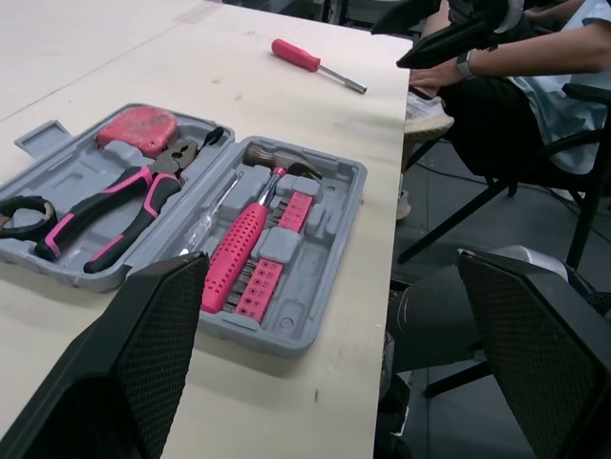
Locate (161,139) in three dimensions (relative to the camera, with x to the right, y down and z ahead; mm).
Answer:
(-127, -79, 329)

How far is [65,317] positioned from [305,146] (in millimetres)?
257

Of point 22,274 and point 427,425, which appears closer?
point 22,274

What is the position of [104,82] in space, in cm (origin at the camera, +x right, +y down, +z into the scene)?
(-24.2, -17.5, 44.5)

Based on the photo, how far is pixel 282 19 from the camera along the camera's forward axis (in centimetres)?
69.2

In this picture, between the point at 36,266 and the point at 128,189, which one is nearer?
the point at 36,266

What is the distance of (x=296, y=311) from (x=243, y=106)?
11.32 inches

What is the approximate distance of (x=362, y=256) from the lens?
27.7 centimetres

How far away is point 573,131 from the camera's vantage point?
92.6 centimetres

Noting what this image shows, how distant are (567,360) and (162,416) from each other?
0.07 m

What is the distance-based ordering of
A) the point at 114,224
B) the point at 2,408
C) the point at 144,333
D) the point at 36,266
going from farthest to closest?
1. the point at 114,224
2. the point at 36,266
3. the point at 2,408
4. the point at 144,333

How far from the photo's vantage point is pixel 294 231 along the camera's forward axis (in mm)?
266

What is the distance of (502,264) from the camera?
0.278 ft

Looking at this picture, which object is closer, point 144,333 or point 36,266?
point 144,333

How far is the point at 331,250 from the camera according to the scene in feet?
0.86

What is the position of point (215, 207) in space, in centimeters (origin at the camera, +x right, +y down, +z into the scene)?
(-6.7, -1.5, 27.9)

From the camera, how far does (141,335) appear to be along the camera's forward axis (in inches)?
2.49

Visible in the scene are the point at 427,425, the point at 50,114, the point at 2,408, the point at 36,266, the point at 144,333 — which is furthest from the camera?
the point at 427,425

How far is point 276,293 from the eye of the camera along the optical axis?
23.2 cm

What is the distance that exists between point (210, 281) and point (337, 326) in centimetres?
8.3

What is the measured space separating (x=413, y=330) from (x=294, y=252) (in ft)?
0.82

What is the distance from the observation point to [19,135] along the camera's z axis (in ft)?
1.15
